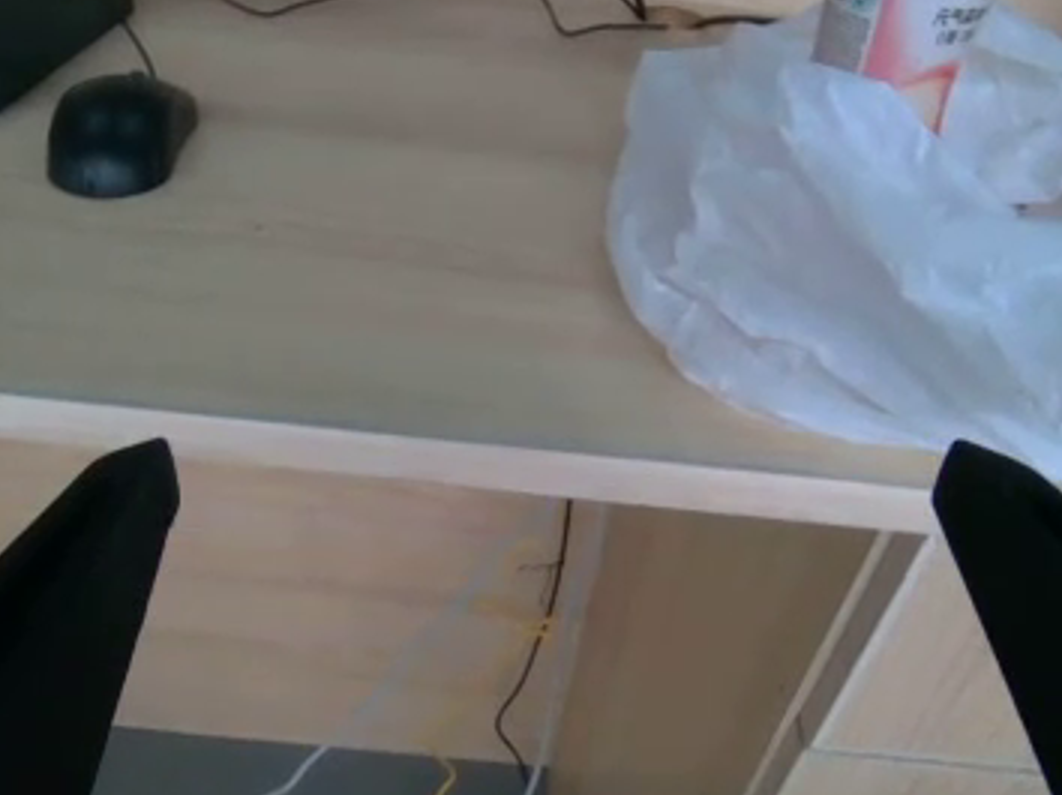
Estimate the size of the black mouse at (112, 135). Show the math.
Actual span: about 5.7 cm
Edges: (49, 135), (190, 135)
Span in pixels = 190 - 49 = 141 px
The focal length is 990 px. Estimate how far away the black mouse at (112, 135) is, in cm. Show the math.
Depth = focal length * actual span / span in pixels = 990 * 5.7 / 141 = 40.0 cm
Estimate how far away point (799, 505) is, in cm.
31.9
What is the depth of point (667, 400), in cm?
33.6
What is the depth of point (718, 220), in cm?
34.0
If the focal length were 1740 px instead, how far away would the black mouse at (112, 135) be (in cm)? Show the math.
Depth = focal length * actual span / span in pixels = 1740 * 5.7 / 141 = 70.3 cm
